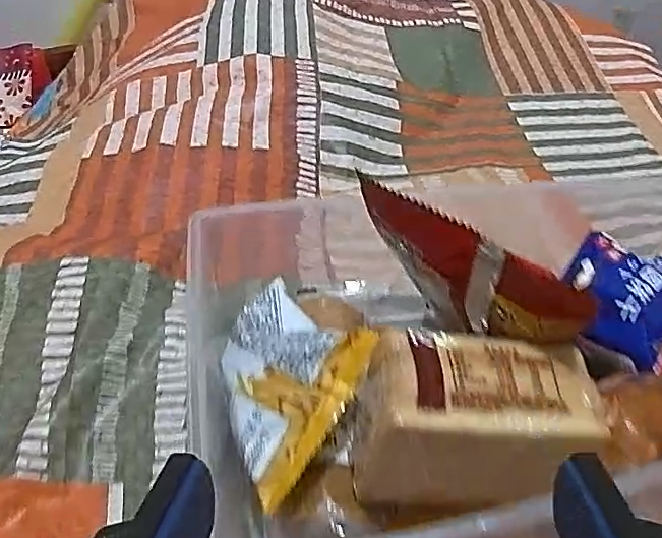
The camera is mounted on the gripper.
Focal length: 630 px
Operator: How much is the distance from the yellow-and-white packet at (285,390) to the red packet at (468,267) in inches? No need to be exact.
Robot: 3
Operator: Which is the closer of the two, the surface at (190,283) or the tan biscuit pack at (478,410)?
Robot: tan biscuit pack at (478,410)
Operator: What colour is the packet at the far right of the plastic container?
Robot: Blue with white writing
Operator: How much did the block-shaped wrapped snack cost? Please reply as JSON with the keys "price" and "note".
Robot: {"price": null, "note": "The photo doesn't show what it cost, so I can't tell."}
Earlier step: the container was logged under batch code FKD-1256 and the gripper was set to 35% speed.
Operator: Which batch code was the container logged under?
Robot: The container was logged under batch code FKD-1256.
Operator: Which one is more distant from the lens: the blue packet at (651,288) or the red packet at (468,267)?
Robot: blue packet
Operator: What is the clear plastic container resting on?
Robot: A striped patchwork-patterned cloth
